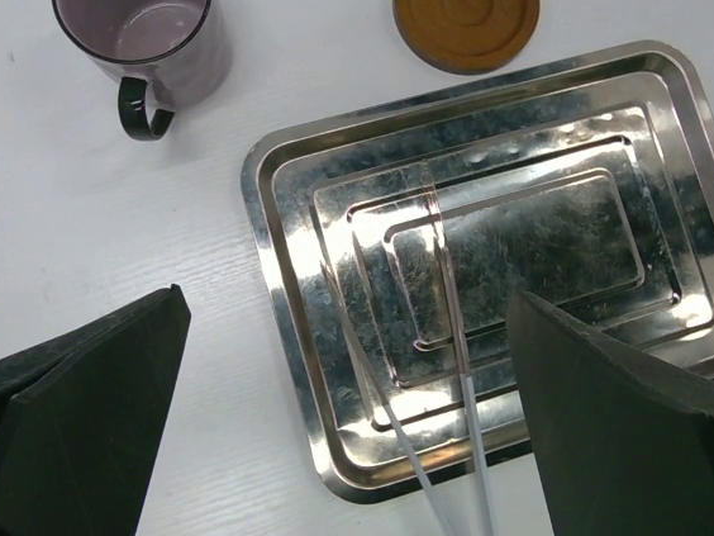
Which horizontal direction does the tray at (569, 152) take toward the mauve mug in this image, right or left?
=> left
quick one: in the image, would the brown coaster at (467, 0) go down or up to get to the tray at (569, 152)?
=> down
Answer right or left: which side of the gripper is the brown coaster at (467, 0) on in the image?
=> right
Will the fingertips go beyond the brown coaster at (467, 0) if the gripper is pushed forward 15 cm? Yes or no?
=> no
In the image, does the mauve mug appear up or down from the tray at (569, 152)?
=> up
